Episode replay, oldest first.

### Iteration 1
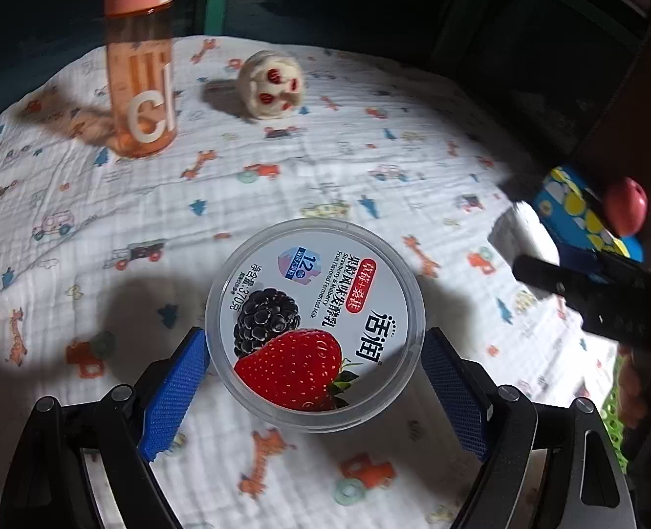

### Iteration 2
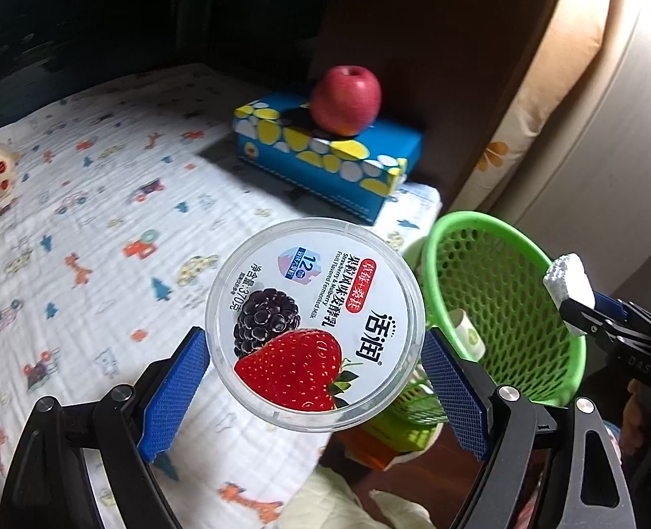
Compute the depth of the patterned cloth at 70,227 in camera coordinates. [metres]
0.264 meters
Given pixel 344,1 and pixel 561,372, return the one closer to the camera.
pixel 561,372
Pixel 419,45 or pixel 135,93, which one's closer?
pixel 419,45
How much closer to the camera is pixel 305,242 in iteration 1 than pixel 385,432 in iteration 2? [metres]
0.293 meters
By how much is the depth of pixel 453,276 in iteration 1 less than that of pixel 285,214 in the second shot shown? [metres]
0.079 meters
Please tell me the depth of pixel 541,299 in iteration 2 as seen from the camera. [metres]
0.360 meters
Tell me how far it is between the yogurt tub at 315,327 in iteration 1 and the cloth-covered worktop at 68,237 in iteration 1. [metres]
0.242 meters
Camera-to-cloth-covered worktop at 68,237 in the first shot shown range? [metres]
0.194 meters
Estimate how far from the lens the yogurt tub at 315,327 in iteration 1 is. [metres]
0.111 meters
